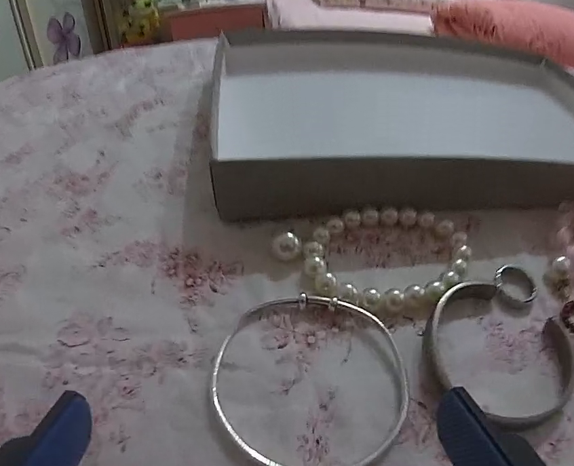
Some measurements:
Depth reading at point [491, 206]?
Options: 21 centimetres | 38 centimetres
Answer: 21 centimetres
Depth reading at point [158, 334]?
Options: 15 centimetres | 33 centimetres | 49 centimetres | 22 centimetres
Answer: 15 centimetres
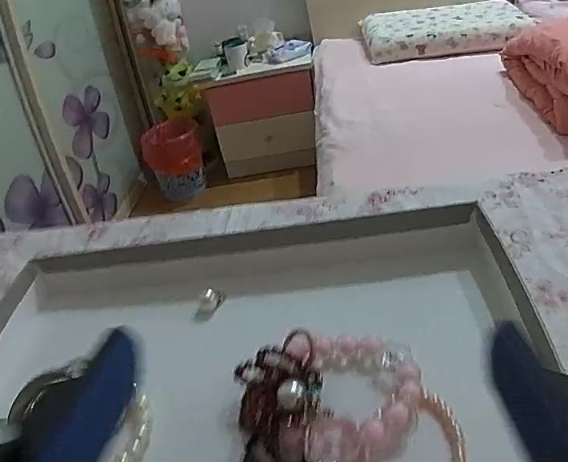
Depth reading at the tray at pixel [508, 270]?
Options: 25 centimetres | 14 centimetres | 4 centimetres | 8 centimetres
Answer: 25 centimetres
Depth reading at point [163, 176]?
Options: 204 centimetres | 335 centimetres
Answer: 204 centimetres
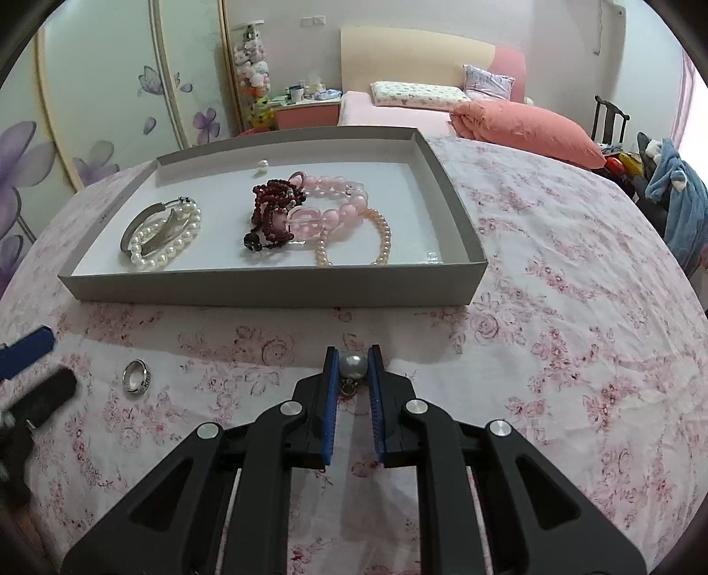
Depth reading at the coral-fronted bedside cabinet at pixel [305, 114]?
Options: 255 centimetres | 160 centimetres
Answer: 160 centimetres
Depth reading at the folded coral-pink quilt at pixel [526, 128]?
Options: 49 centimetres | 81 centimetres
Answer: 81 centimetres
